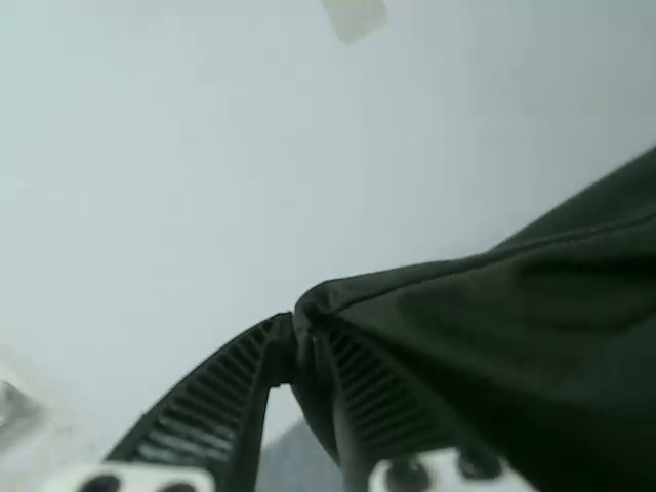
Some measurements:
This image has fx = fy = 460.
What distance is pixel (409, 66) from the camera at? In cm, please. Approx. 50.0 cm.
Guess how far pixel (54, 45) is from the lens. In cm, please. Approx. 44.0 cm.
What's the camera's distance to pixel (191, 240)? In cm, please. Approx. 51.7 cm.
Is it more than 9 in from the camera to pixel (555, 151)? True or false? True.
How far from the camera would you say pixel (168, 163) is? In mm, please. Approx. 487 mm.
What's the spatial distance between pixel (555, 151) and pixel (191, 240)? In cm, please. Approx. 44.1 cm.
